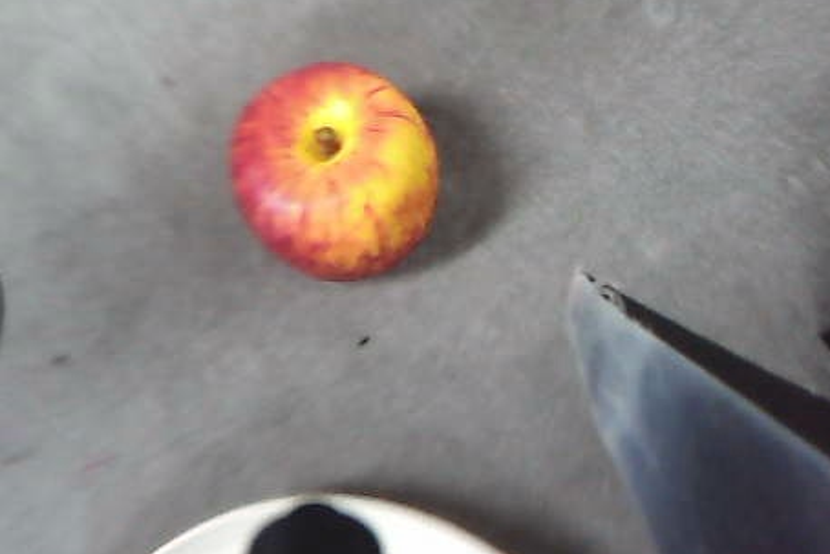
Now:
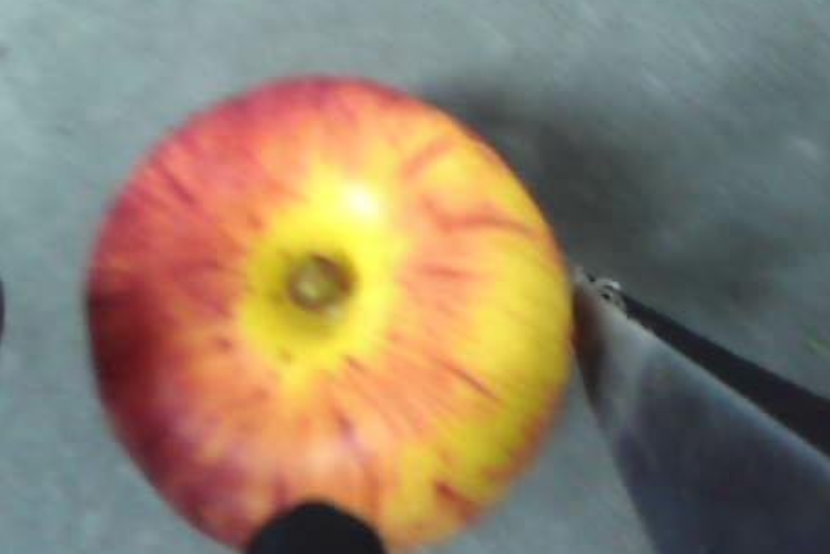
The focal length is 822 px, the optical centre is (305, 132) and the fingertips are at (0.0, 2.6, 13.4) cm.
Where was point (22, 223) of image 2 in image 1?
[179, 165]
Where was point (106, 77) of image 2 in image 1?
[225, 93]
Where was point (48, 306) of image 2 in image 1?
[188, 205]
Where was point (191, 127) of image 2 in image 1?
[280, 79]
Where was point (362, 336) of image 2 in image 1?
[342, 155]
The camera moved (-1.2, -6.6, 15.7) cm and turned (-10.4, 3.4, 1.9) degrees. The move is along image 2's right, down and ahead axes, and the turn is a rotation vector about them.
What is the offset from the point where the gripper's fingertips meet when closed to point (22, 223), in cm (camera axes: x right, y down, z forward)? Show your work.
In image 1: (179, 165)
Lens distortion: small
With the camera's turn undone = (179, 165) rotated by (10.4, -3.4, -1.9) degrees = (126, 20)
Disparity in y = 20 - 223 = -203 px
Pixels from centre = 20 - 132 = -112 px
Depth = (focal length · move down - pixels from centre · move ahead) / disparity = (822 · (-6.6) - (-112) · 15.7) / (-203) = (-5425.2 - (-1758.4)) / (-203) = -3666.8 / (-203) = 18.1 cm
Right of the camera = (x - centre x) · depth / focal length = (22 - 305) · 18.1 / 822 = -6.2 cm
Down from the camera = (y - centre y) · depth / focal length = (223 - 132) · 18.1 / 822 = 2.0 cm
From the fingertips = (right, down, depth) - fingertips = (-6.2, 2.0, 18.1) - (0.0, 2.6, 13.4) = (-6.2, -0.6, 4.7) cm
If I closed now, would that point be between the fingertips? no
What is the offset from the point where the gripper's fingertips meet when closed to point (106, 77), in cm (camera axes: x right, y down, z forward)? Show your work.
In image 1: (225, 93)
Lens distortion: small
With the camera's turn undone = (225, 93) rotated by (10.4, -3.4, -1.9) degrees = (169, -57)
Disparity in y = -57 - 77 = -134 px
Pixels from centre = -57 - 132 = -189 px
Depth = (focal length · move down - pixels from centre · move ahead) / disparity = (822 · (-6.6) - (-189) · 15.7) / (-134) = (-5425.2 - (-2967.3)) / (-134) = -2457.9 / (-134) = 18.3 cm
Right of the camera = (x - centre x) · depth / focal length = (106 - 305) · 18.3 / 822 = -4.4 cm
Down from the camera = (y - centre y) · depth / focal length = (77 - 132) · 18.3 / 822 = -1.2 cm
From the fingertips = (right, down, depth) - fingertips = (-4.4, -1.2, 18.3) - (0.0, 2.6, 13.4) = (-4.4, -3.8, 4.9) cm
If I closed now, would that point be between the fingertips? no
